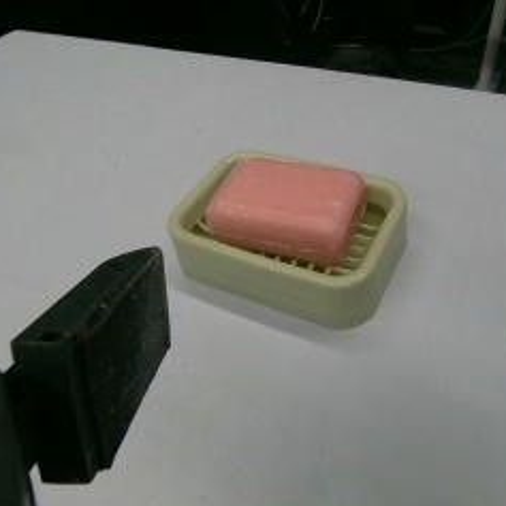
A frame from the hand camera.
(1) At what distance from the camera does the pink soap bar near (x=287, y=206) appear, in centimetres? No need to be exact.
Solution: 24 cm.
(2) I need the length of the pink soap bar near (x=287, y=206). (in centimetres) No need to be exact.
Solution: 8 cm.
